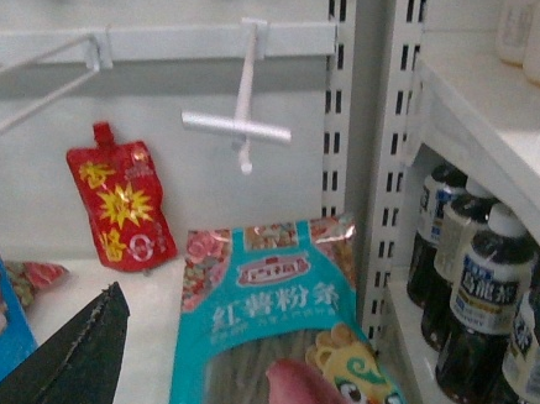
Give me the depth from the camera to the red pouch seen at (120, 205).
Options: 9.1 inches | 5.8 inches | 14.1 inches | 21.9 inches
21.9 inches
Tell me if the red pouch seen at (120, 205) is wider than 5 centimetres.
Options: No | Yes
Yes
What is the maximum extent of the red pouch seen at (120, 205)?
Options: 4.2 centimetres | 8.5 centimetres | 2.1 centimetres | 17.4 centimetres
17.4 centimetres
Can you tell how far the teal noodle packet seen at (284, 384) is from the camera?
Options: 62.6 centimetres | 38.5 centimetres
38.5 centimetres
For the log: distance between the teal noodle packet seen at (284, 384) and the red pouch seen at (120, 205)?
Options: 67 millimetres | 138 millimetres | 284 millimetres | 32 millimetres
284 millimetres
